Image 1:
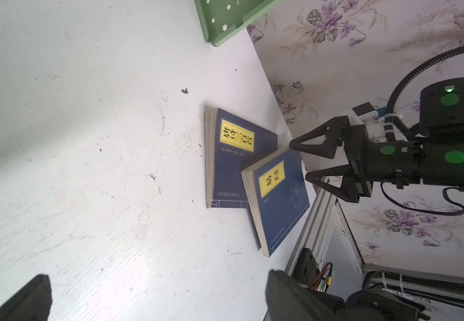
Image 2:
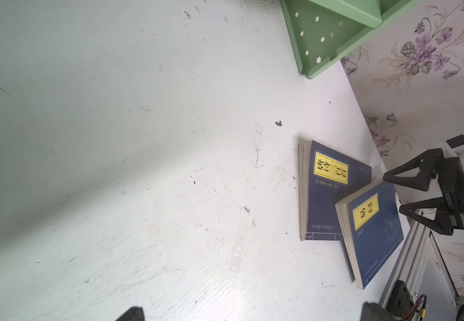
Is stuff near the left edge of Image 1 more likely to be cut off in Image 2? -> no
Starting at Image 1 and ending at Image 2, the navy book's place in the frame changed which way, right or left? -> right
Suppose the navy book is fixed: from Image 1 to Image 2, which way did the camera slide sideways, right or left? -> left
